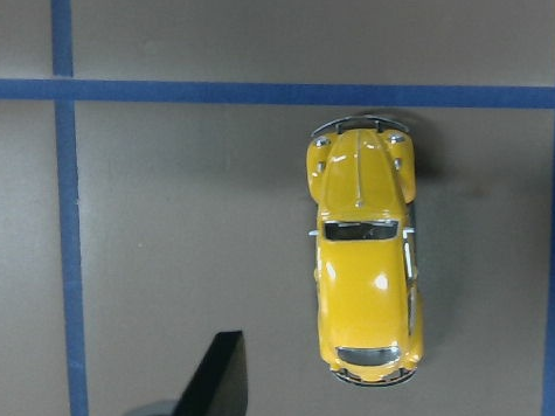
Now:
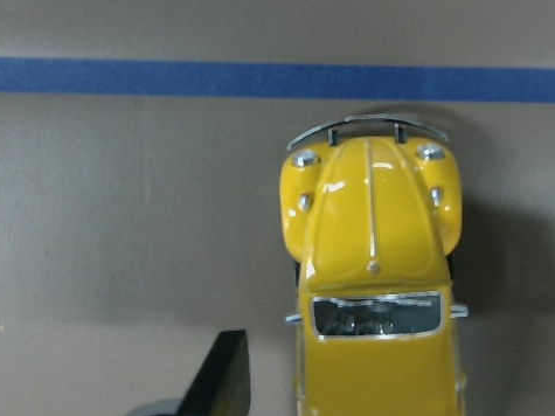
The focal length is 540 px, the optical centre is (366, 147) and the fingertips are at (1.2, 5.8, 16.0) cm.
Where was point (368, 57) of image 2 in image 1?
[361, 80]
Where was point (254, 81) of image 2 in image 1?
[292, 95]
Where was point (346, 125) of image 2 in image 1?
[347, 121]
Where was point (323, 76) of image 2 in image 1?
[334, 92]
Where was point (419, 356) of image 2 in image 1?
[383, 252]
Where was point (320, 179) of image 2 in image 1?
[329, 154]
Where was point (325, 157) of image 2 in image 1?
[333, 140]
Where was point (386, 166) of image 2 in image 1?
[368, 146]
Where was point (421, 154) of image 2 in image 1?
[390, 139]
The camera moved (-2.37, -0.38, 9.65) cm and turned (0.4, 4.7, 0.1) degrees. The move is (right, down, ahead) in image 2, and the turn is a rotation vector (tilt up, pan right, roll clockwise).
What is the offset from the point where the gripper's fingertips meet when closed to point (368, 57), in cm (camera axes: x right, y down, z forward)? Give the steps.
In image 1: (361, 80)
Lens distortion: small
With the camera's turn undone = (361, 80) rotated by (-0.4, -4.7, -0.1) degrees = (316, 84)
Disparity in x = 316 - 368 = -52 px
Pixels from centre = 316 - 366 = -50 px
Depth = (focal length · move right - pixels from centre · move ahead) / disparity = (540 · (-2.37) - (-50) · 9.65) / (-52) = (-1279.8 - (-482.5)) / (-52) = -797.3 / (-52) = 15.3 cm
Right of the camera = (x - centre x) · depth / focal length = (368 - 366) · 15.3 / 540 = 0.1 cm
Down from the camera = (y - centre y) · depth / focal length = (57 - 147) · 15.3 / 540 = -2.5 cm
Offset = (right, down, depth) - fingertips = (0.1, -2.5, 15.3) - (1.2, 5.8, 16.0) = (-1.1, -8.3, -0.7) cm
Between the fingers? no
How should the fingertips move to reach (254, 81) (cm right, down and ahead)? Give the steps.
In image 1: (292, 95)
Lens distortion: small, but there's too little parallax to triangulate reliably
Depth by eye ≈ 16.0 cm
Right of the camera = (x - centre x) · depth / focal length = (254 - 366) · 16.0 / 540 = -3.3 cm
Down from the camera = (y - centre y) · depth / focal length = (81 - 147) · 16.0 / 540 = -2.0 cm
Offset = (right, down, depth) - fingertips = (-3.3, -2.0, 16.0) - (1.2, 5.8, 16.0) = (-4.5, -7.8, 0.0) cm
Between the fingers? no
